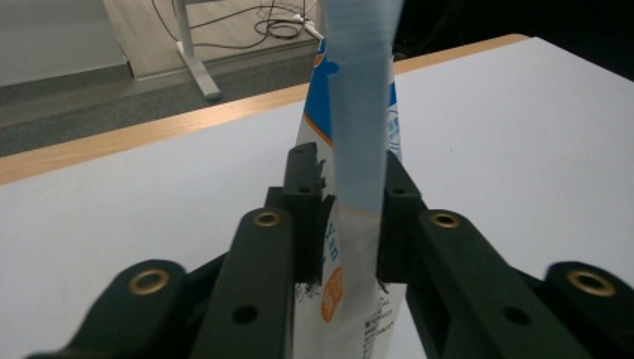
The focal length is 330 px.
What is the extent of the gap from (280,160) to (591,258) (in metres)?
0.255

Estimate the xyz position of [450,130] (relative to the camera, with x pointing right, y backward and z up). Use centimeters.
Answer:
(13.8, -33.5, 5.1)

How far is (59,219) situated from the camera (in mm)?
221

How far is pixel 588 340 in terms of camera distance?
0.170ft

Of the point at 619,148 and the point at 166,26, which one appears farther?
the point at 166,26

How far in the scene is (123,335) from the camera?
49mm

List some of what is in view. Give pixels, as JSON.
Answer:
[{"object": "pouch", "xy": [317, 100]}]

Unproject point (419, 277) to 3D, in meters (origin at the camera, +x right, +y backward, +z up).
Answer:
(0.024, -0.077, -0.023)

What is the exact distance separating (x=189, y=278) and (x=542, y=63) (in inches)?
22.18

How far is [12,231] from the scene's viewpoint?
0.213 m

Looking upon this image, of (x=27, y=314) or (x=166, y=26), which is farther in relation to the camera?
(x=166, y=26)

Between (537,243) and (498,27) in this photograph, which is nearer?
(537,243)

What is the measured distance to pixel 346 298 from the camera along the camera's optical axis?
0.090m

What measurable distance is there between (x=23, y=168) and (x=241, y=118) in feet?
0.603

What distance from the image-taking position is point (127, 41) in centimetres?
162.7

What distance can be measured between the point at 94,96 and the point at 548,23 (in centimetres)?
175.6

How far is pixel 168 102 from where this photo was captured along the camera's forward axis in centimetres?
135.4

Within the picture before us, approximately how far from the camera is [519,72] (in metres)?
0.438
